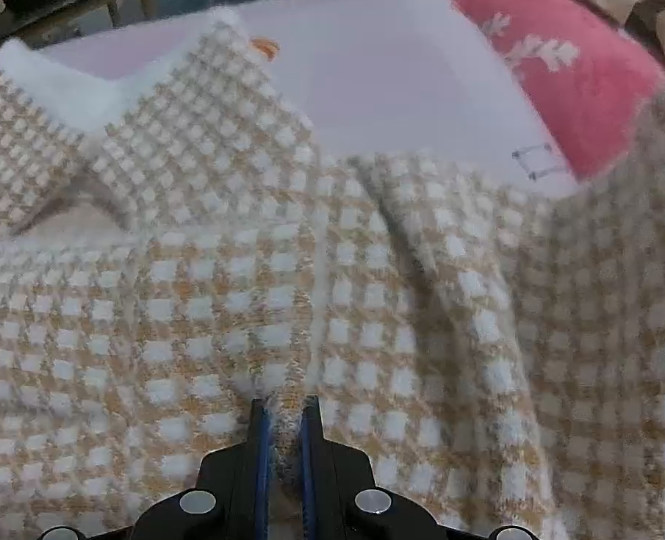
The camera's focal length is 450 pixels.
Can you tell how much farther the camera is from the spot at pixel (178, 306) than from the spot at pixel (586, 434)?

2.4 centimetres

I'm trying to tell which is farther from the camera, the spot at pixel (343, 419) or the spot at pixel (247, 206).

the spot at pixel (247, 206)

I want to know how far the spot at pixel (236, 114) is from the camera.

19.1 centimetres

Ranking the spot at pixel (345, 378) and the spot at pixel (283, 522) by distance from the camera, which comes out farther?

the spot at pixel (345, 378)

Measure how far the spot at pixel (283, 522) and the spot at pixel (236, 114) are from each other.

16.4 centimetres

